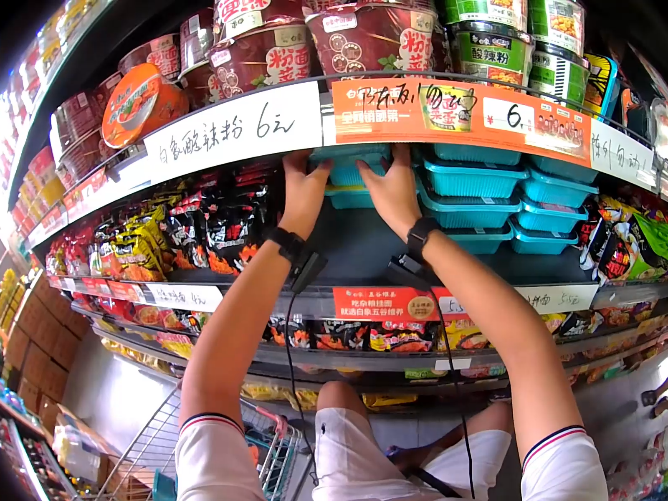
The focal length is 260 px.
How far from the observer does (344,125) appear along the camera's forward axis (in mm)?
221

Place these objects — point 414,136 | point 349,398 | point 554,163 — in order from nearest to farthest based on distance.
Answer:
1. point 414,136
2. point 554,163
3. point 349,398

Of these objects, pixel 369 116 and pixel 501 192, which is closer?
pixel 369 116

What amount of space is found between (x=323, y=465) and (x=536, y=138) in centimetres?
77.7

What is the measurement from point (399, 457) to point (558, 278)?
87.7cm

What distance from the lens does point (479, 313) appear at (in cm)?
29.1

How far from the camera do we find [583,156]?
0.581 ft

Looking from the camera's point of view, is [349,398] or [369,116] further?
[349,398]

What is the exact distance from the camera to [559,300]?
13.41 inches

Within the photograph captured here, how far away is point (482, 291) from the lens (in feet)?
0.930

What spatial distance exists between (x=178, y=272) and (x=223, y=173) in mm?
275

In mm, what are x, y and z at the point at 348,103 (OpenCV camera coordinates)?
(11, -139, 213)

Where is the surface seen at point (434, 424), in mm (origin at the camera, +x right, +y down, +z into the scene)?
(462, 813, 933)

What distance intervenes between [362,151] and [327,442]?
675 millimetres

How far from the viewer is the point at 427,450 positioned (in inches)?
24.66

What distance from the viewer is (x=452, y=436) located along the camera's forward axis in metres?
0.604

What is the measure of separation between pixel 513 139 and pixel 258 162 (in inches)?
22.53

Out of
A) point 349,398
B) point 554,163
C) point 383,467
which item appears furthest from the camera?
point 349,398

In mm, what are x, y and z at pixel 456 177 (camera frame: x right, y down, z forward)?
(183, -114, 348)

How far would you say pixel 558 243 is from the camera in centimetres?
37.9

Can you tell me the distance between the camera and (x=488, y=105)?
0.622 ft

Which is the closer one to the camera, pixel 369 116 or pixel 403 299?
pixel 369 116

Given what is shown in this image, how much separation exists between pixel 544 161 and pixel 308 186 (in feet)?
1.268
